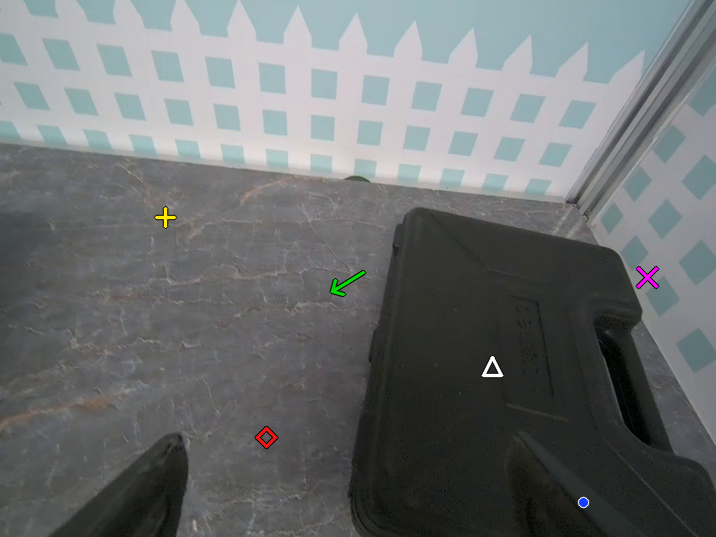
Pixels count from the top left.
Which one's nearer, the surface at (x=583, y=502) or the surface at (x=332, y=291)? The surface at (x=583, y=502)
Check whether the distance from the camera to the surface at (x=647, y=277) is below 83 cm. Yes
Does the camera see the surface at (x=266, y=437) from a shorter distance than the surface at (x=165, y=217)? Yes
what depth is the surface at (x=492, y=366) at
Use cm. Approximately 22.0 cm
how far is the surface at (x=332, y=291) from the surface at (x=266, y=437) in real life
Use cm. Approximately 13.0 cm
